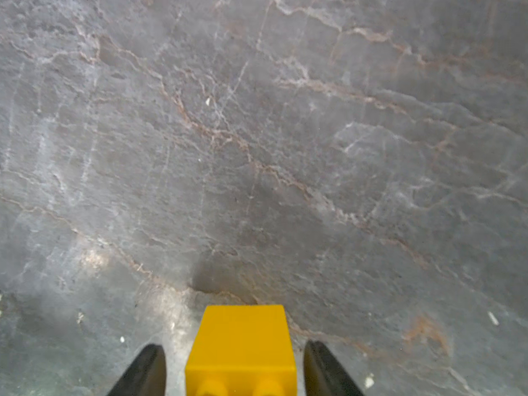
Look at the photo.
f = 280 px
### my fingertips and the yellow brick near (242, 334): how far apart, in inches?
0.3 inches away.

